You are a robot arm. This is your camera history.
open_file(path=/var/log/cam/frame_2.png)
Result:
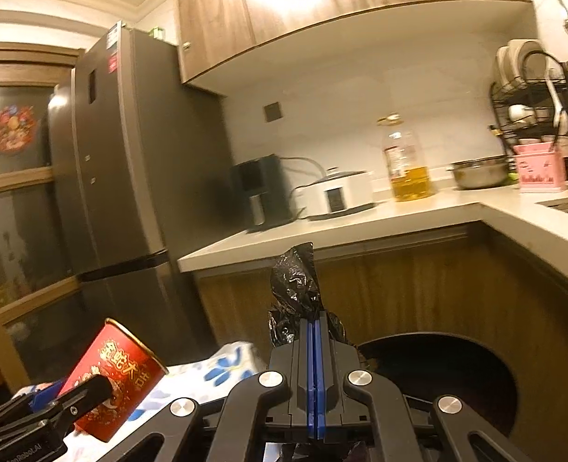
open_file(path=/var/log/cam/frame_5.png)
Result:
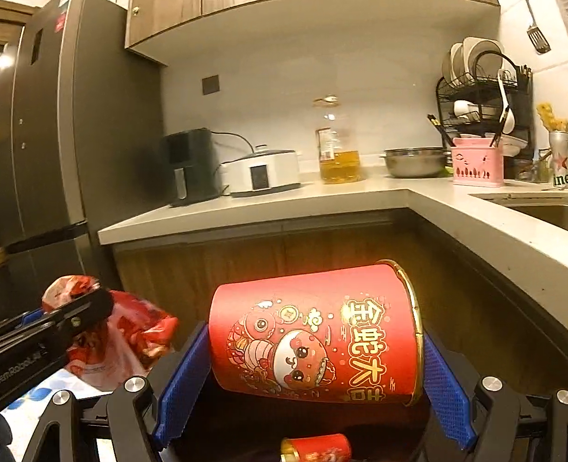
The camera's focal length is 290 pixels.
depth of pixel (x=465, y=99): 89.7 cm
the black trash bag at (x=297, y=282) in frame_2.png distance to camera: 12.0 cm
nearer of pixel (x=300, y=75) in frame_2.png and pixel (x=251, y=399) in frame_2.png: pixel (x=251, y=399) in frame_2.png
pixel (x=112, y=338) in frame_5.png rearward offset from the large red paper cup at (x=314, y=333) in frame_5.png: 4.5 cm
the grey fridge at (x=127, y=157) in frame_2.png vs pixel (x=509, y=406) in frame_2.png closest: pixel (x=509, y=406) in frame_2.png
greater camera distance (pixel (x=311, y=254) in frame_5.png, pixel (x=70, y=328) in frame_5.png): pixel (x=311, y=254) in frame_5.png
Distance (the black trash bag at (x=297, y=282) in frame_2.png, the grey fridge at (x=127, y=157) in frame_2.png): 93.6 cm
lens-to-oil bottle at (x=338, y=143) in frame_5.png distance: 100.1 cm
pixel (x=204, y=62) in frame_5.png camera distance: 120.5 cm
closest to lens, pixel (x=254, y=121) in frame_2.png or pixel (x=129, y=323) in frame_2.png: pixel (x=129, y=323) in frame_2.png
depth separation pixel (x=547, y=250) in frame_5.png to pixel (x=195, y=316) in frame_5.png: 70.3 cm
